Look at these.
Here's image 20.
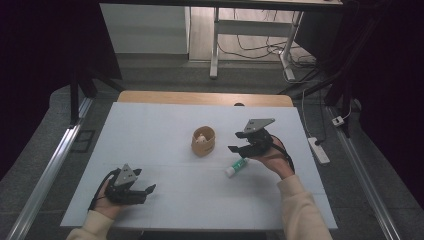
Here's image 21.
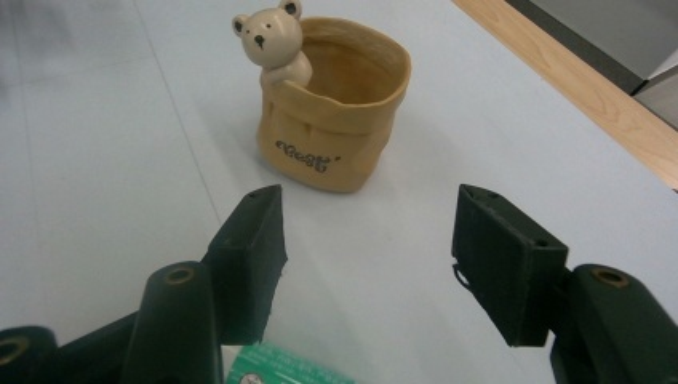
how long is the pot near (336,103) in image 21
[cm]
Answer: 9.6
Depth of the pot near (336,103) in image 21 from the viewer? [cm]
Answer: 16.3
